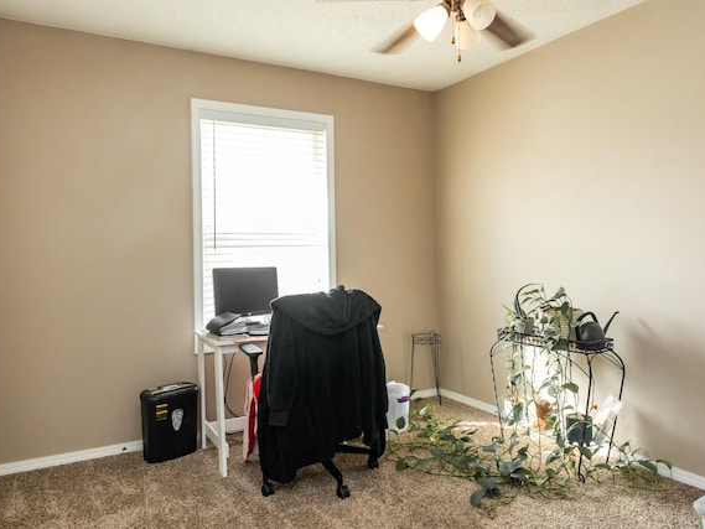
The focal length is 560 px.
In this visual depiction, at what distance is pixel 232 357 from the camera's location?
12.5ft

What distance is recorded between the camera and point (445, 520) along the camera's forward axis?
8.12ft

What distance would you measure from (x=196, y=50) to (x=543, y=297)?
2.79m

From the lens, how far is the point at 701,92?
9.02ft

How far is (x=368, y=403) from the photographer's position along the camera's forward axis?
2856 mm

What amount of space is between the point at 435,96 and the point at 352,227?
1.38 metres

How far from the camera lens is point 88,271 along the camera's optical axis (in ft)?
11.0

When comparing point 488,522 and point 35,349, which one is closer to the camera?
point 488,522

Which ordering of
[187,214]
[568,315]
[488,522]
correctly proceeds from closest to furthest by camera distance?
[488,522]
[568,315]
[187,214]

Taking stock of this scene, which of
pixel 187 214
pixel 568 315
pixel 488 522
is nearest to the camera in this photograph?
pixel 488 522

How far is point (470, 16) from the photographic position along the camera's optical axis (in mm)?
2205

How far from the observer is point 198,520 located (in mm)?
2551

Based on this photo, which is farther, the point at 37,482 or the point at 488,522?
the point at 37,482

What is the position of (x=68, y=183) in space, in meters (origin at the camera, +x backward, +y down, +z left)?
(-3.30, -0.47, 1.67)

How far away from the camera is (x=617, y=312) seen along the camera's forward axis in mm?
3143

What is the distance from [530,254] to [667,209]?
1.00 m

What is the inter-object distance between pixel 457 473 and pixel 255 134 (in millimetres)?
2560

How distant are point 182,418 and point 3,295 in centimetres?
122

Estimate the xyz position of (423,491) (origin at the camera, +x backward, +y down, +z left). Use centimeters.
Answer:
(-278, 114, -35)

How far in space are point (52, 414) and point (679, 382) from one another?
3488 mm

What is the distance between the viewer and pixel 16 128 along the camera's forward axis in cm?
319

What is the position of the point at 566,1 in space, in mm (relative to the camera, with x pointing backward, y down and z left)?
(-2967, -1413, -1153)

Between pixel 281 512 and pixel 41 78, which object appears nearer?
pixel 281 512
